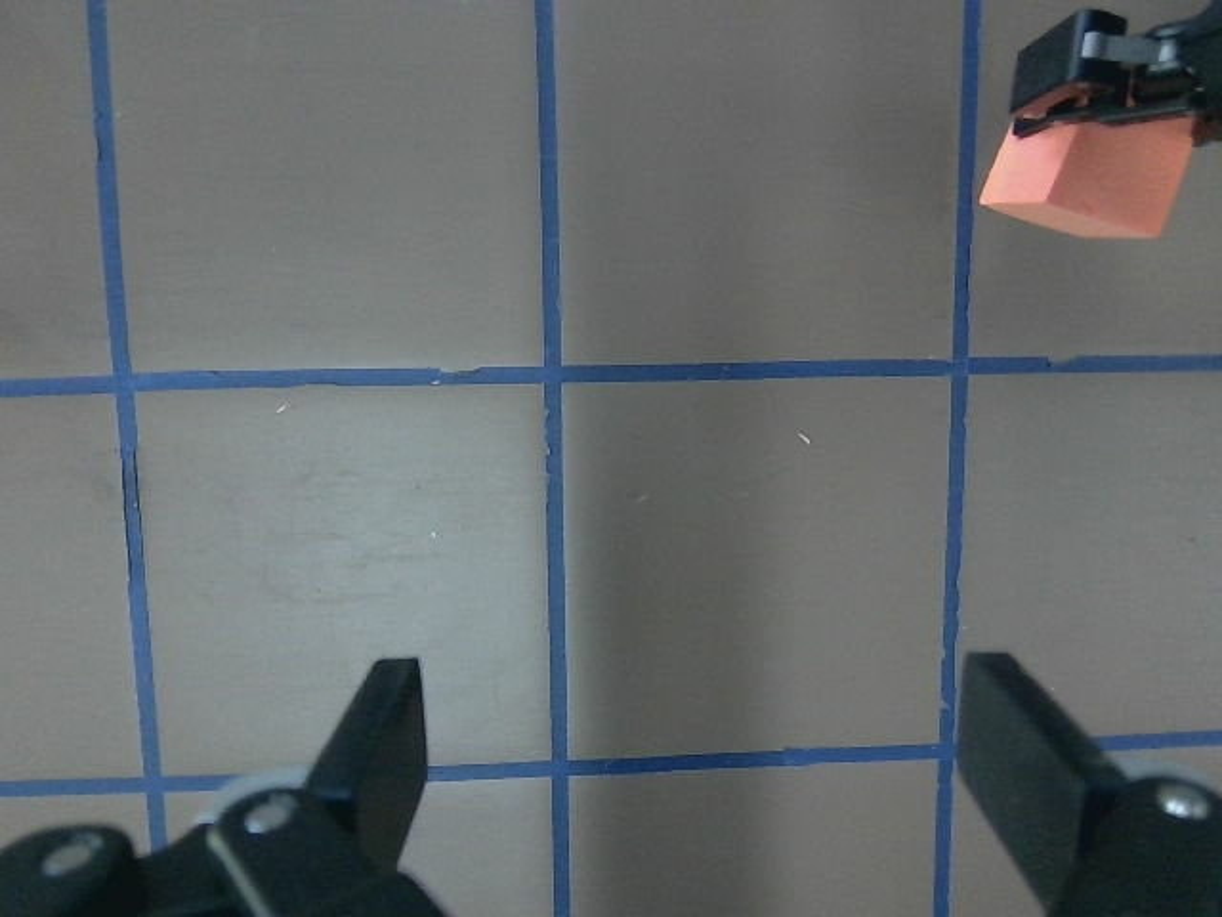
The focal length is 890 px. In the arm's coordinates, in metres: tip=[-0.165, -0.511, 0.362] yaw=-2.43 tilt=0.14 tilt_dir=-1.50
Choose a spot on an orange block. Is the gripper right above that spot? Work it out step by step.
Orange block: at (1079, 180)
Where the gripper would land: (609, 462)
Error right in the picture ≈ 0.195 m
Error up in the picture ≈ 0.131 m
Picture right, in the arm's axes = (cos(yaw), sin(yaw)) = (cos(-2.43), sin(-2.43)) = (-0.757, -0.653)
Picture up, in the arm's axes = (-sin(yaw), cos(yaw)) = (0.653, -0.757)
Move = error right · picture right + error up · picture up = 0.195 · (-0.757, -0.653) + 0.131 · (0.653, -0.757) = (-0.062, -0.227) m
Goal = tip + move = (-0.165, -0.511) + (-0.062, -0.227) = (-0.227, -0.738) m
Length of the move = √((-0.062)² + (-0.227)²) = 0.235 m
Lined up (within 0.02 m)? 0.235 ≥ 0.02, so no
